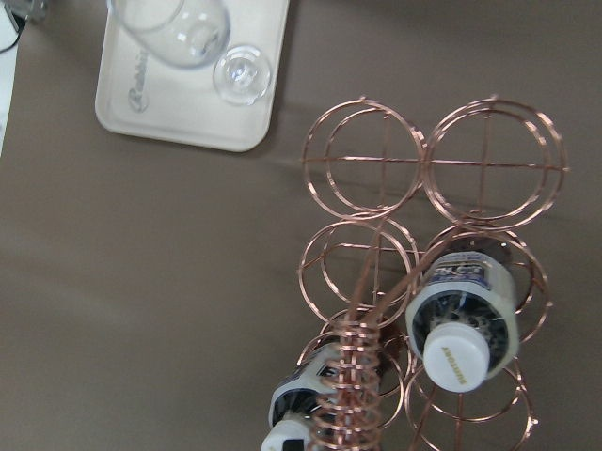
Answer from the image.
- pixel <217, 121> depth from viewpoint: 517mm.
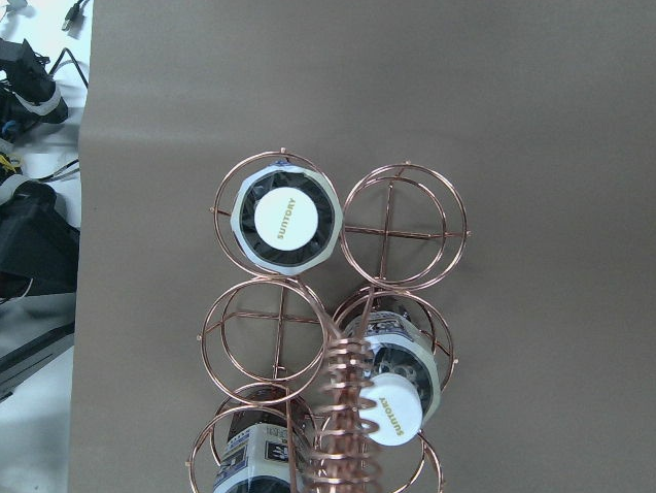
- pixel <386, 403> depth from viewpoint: 250mm.
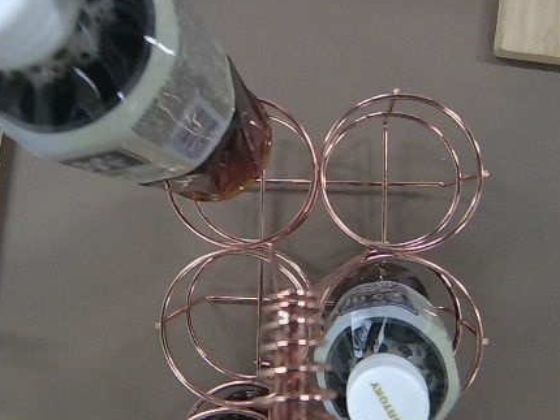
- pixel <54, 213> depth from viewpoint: 469mm.
